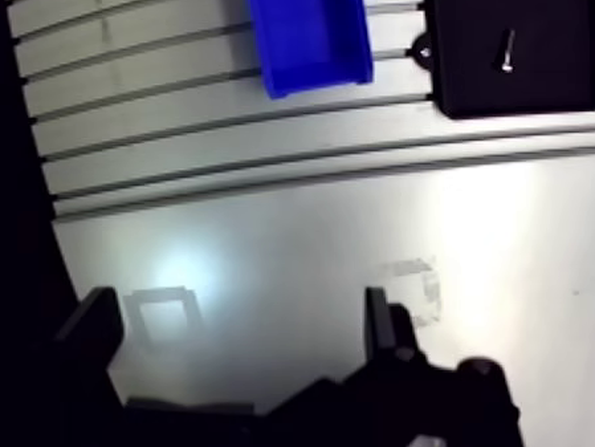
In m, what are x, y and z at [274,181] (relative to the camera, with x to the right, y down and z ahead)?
(-0.025, -0.047, 0.570)

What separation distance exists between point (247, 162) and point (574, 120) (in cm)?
38.6

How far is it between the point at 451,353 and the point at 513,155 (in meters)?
0.272

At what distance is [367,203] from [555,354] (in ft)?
1.187

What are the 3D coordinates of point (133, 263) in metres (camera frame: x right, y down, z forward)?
(-0.201, 0.047, 0.597)

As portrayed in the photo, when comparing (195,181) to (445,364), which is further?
(445,364)

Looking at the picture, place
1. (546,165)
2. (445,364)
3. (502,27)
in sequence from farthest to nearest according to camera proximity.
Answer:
(445,364)
(546,165)
(502,27)

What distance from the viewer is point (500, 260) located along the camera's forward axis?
0.586m

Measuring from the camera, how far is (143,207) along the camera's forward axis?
0.574 metres

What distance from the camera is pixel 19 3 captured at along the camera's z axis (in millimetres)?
491

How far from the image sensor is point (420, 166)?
0.553 meters

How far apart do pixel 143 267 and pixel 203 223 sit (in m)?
0.098

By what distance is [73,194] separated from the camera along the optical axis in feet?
1.919

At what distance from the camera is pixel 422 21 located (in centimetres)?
49.6

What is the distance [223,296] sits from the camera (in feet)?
2.015

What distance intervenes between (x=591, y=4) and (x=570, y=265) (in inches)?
12.92

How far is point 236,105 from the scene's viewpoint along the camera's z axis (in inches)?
21.16

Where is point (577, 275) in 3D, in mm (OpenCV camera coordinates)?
(364, 66, 589)

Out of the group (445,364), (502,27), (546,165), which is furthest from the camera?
(445,364)

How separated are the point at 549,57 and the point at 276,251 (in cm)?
38.6

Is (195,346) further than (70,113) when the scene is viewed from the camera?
Yes

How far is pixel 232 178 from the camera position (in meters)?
0.570
